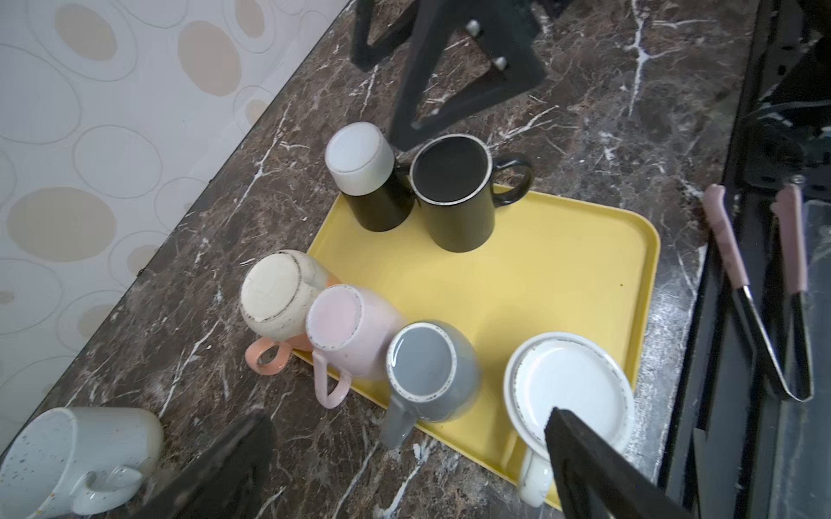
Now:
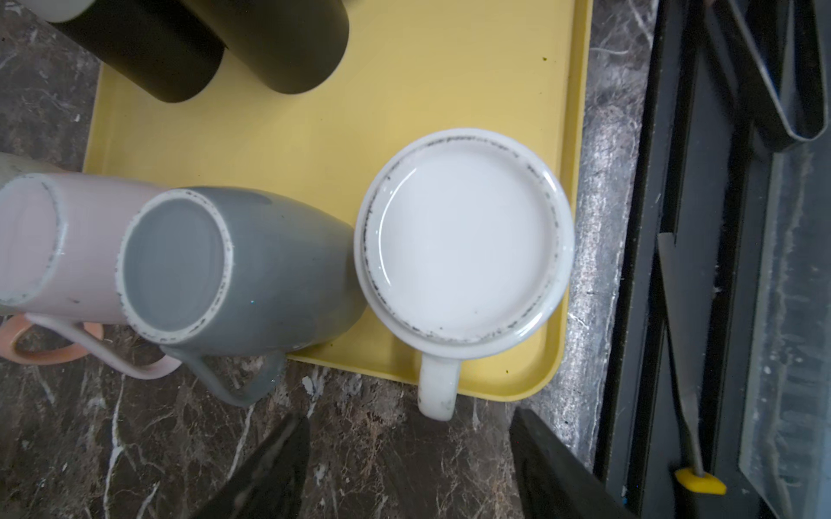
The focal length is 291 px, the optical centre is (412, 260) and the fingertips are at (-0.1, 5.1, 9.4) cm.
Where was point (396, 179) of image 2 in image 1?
[538, 351]
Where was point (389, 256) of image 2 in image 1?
[531, 393]
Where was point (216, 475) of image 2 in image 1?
[330, 497]
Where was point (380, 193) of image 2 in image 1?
[527, 355]
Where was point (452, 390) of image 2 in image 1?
[548, 485]
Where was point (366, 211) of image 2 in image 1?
[516, 361]
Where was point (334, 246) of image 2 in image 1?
[478, 366]
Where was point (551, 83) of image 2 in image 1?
[623, 301]
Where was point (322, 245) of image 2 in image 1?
[476, 366]
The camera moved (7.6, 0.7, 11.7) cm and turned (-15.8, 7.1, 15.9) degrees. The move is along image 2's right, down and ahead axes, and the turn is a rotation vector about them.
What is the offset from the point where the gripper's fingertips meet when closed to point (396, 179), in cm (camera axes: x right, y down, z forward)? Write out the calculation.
In image 1: (538, 351)
Lens distortion: small
Corrected for the turn = (538, 351) rotated by (15.8, -7.1, -15.9) degrees = (502, 237)
Shift in x = 502 − 396 = 106 px
Pixels from centre = 502 − 412 = 90 px
Depth = (focal length × move right − pixels from centre × move ahead) / shift = (291 × 7.6 − 90 × 11.7) / 106 = (2211.6 − 1053) / 106 = 1158.6 / 106 = 10.9 cm
Right of the camera ≈ -0.6 cm
Down from the camera ≈ -2.8 cm
From the fingertips = (right, down, depth) − fingertips = (-0.6, -2.8, 10.9) − (-0.1, 5.1, 9.4) = (-0.5, -7.9, 1.5) cm
Between the fingers? no
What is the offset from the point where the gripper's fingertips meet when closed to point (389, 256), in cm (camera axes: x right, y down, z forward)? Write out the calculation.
In image 1: (531, 393)
Lens distortion: small
Corrected for the turn = (531, 393) rotated by (15.8, -7.1, -15.9) degrees = (502, 274)
Shift in x = 502 − 389 = 113 px
Pixels from centre = 502 − 412 = 90 px
Depth = (focal length × move right − pixels from centre × move ahead) / shift = (291 × 7.6 − 90 × 11.7) / 113 = (2211.6 − 1053) / 113 = 1158.6 / 113 = 10.3 cm
Right of the camera = (x − centre x) × depth / focal length = (389 − 412) × 10.3 / 291 = -0.8 cm
Down from the camera = (y − centre y) × depth / focal length = (256 − 260) × 10.3 / 291 = -0.1 cm
From the fingertips = (right, down, depth) − fingertips = (-0.8, -0.1, 10.3) − (-0.1, 5.1, 9.4) = (-0.7, -5.2, 0.9) cm
Between the fingers? no
